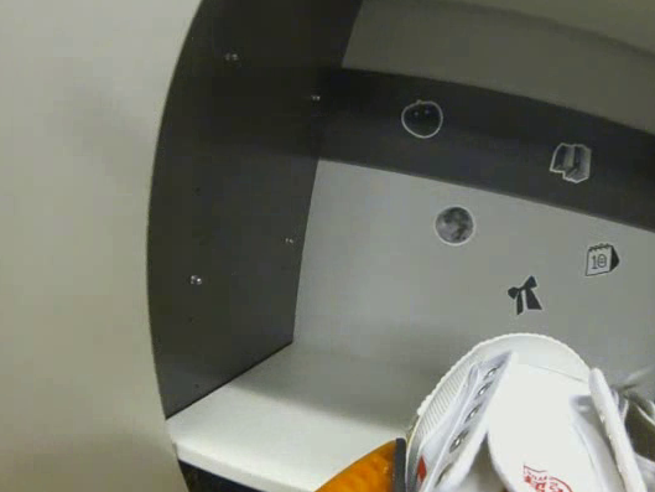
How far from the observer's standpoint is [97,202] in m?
0.15

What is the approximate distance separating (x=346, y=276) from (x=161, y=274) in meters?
0.23

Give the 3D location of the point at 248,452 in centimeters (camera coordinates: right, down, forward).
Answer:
(-5.7, 14.0, 21.1)

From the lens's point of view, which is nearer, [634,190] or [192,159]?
[192,159]

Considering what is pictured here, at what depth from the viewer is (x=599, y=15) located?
0.24 metres

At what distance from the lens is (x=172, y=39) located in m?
0.15

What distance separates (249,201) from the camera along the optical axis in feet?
0.95

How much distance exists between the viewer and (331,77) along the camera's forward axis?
1.166 feet

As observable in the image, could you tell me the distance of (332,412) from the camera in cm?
28.5

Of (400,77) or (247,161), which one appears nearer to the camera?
(247,161)

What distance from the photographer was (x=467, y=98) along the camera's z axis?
324 millimetres

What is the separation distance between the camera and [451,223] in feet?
1.17

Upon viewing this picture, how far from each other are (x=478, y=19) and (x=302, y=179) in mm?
243

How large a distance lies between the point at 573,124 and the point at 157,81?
1.102 feet

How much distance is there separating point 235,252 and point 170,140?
12.4 cm

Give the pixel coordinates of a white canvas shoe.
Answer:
(533, 439)

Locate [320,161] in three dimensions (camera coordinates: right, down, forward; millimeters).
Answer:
(-10, -94, 383)

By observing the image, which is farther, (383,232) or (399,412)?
(383,232)
